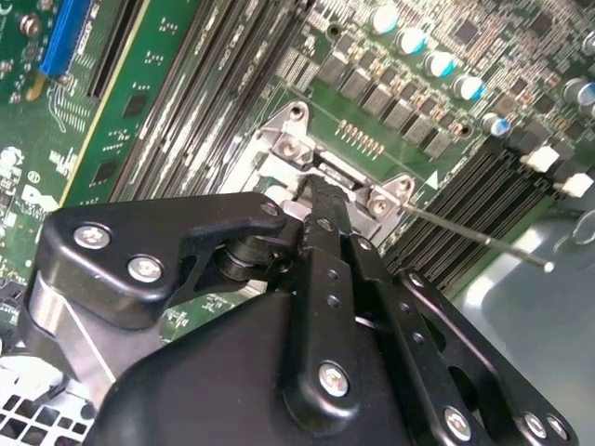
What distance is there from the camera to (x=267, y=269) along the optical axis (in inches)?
4.42

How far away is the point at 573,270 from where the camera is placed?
0.485 feet

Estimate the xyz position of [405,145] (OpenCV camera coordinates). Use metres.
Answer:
(0.046, -0.032, 0.153)

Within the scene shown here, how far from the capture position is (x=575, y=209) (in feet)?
0.51

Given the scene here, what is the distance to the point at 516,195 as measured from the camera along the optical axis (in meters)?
0.16

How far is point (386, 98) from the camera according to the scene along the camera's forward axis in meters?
0.14

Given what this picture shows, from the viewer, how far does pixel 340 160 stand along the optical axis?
0.502ft

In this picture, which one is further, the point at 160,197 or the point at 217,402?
the point at 160,197

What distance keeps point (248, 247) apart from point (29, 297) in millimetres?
52

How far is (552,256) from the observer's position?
159 millimetres

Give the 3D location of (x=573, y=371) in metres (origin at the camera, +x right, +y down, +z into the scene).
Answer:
(0.098, 0.053, 0.129)

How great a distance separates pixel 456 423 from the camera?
0.213 ft

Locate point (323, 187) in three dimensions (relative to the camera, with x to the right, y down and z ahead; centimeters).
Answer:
(1.1, -1.4, 15.2)

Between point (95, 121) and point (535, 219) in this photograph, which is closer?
point (95, 121)

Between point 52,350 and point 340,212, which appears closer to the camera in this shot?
point 52,350

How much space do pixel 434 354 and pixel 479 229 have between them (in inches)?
4.21

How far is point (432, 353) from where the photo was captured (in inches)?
3.19

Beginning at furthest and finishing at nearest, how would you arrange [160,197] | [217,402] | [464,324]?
[160,197]
[464,324]
[217,402]

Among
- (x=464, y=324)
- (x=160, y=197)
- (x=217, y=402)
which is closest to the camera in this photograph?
(x=217, y=402)

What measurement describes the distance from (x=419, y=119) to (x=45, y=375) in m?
0.27

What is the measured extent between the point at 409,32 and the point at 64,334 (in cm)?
13.3

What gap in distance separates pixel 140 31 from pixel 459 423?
12.7 centimetres

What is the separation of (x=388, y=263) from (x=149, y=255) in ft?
0.43
